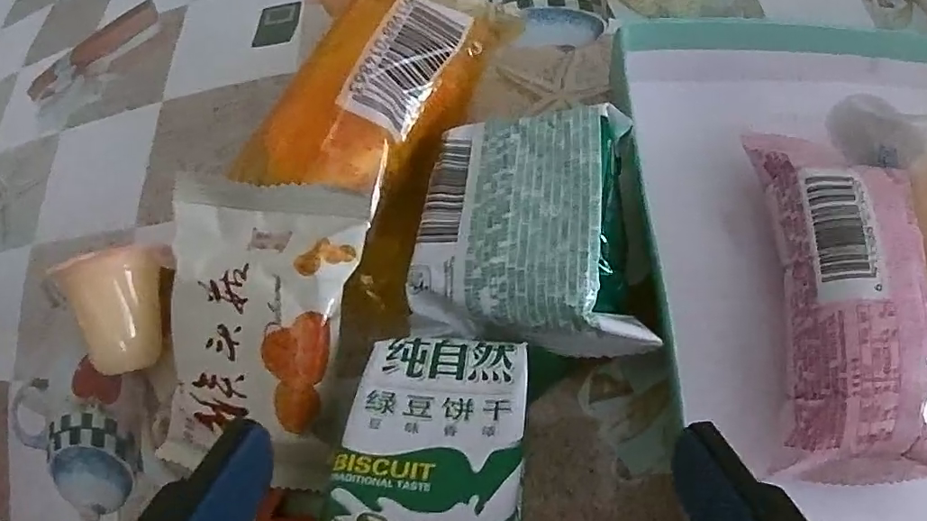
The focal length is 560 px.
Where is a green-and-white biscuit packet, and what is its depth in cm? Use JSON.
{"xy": [520, 250], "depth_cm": 13.6}
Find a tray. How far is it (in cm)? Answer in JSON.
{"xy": [770, 79], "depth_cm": 18.0}
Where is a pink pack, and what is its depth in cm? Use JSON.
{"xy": [860, 413], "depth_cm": 10.9}
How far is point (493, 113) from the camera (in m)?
0.19
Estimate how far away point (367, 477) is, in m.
0.11
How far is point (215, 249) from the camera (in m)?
0.14
